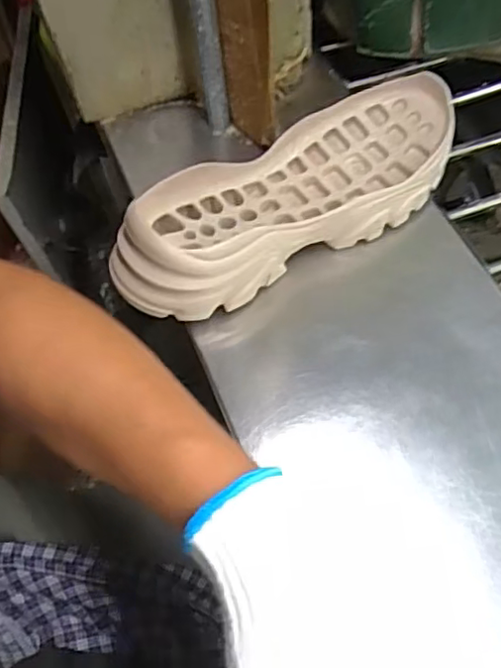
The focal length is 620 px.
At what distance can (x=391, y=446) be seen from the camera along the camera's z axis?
0.415 m

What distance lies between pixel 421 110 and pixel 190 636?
1.572 feet

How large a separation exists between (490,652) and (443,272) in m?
0.282

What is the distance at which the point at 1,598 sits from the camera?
467 mm

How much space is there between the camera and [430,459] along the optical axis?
409 millimetres

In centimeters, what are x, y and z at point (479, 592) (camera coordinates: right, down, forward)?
(14.0, 15.6, 36.1)

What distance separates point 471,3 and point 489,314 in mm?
342

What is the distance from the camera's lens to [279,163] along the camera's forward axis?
514 mm

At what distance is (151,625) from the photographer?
47.7 cm

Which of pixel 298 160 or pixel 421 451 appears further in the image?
pixel 298 160

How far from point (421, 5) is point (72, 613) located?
62.9 cm

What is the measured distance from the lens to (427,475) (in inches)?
15.86

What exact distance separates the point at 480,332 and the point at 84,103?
395mm

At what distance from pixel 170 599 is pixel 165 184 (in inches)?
12.95

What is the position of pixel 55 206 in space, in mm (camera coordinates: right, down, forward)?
(-293, -193, 968)

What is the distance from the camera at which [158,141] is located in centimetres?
58.6

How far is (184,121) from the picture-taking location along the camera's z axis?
590 millimetres

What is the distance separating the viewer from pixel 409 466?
406 millimetres

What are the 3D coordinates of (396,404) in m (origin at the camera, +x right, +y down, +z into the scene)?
(0.105, 0.051, 0.431)
